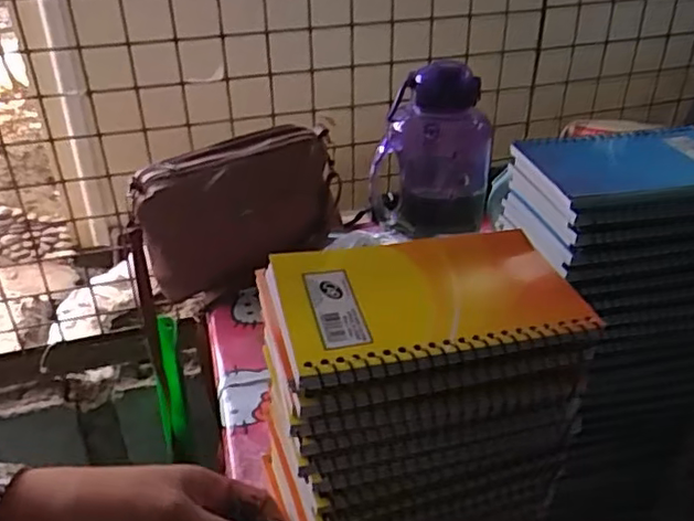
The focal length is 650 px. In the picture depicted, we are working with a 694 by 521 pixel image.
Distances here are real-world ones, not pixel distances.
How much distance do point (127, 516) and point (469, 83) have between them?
1.908 ft

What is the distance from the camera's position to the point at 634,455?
483mm

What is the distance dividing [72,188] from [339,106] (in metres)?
0.366

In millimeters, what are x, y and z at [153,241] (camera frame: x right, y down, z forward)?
(-233, -23, 787)

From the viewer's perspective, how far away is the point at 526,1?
88.9 centimetres

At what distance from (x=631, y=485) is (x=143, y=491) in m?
0.374

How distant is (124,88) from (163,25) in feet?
0.300

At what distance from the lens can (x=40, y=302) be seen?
922 mm

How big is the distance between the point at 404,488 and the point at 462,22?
0.724 m

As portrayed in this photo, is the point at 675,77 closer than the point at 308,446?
No

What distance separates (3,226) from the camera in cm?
85.2

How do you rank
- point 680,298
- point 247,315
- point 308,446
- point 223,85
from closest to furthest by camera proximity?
1. point 308,446
2. point 680,298
3. point 247,315
4. point 223,85

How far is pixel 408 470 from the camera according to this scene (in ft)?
0.954

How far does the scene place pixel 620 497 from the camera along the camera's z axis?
49.8 centimetres

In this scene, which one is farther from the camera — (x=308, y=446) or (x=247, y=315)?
(x=247, y=315)

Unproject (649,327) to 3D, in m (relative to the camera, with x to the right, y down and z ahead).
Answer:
(0.186, 0.041, 0.403)

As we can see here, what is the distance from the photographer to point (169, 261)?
2.622ft

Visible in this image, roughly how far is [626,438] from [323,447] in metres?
0.284

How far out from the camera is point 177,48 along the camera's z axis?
2.599 ft

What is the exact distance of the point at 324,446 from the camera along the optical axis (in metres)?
0.270

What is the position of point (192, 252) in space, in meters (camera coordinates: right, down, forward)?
(-0.187, -0.010, 0.789)

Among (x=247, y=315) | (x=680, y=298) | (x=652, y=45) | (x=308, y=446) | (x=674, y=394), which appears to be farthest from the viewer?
(x=652, y=45)

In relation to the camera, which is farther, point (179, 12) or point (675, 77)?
point (675, 77)
